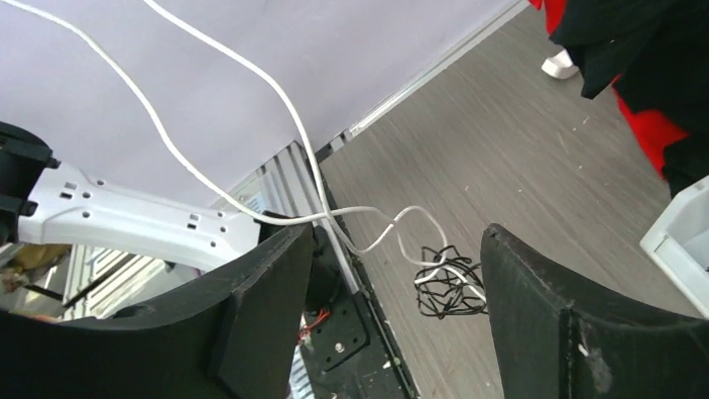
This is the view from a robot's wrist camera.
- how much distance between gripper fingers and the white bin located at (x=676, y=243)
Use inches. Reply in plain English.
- Measured from the fingertips, the white bin located at (x=676, y=243) is 13in away.
